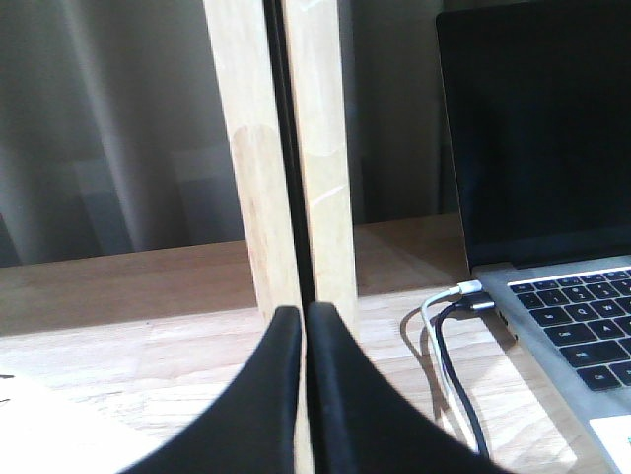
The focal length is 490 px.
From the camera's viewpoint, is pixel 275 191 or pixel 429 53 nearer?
pixel 275 191

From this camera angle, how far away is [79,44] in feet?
1.693

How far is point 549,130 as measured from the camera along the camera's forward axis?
1.319ft

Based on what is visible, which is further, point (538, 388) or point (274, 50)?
point (538, 388)

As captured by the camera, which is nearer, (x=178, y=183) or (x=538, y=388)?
(x=538, y=388)

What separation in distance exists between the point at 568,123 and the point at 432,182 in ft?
0.633

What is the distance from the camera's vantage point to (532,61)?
400mm

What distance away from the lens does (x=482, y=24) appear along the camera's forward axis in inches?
15.85

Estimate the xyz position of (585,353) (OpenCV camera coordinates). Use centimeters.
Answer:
(17.3, 8.4, 30.4)

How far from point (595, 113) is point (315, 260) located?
0.329 meters

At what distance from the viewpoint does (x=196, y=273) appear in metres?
0.474

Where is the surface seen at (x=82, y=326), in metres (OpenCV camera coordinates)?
(-0.188, 0.093, 0.417)

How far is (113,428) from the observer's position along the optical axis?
1.028 feet

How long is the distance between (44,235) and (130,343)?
27.6 cm

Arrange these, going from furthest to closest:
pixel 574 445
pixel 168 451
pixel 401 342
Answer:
pixel 401 342 → pixel 574 445 → pixel 168 451

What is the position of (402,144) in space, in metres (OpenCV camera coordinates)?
(0.114, -0.082, 0.563)

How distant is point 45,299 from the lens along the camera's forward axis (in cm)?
46.4

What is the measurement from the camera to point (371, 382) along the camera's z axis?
0.266ft

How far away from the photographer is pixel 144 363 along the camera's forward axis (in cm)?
36.4

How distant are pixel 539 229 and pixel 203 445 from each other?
40.1cm

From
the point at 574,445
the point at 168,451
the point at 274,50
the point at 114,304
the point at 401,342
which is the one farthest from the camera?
the point at 114,304

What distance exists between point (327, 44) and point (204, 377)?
261 millimetres

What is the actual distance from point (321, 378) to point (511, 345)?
0.297 metres
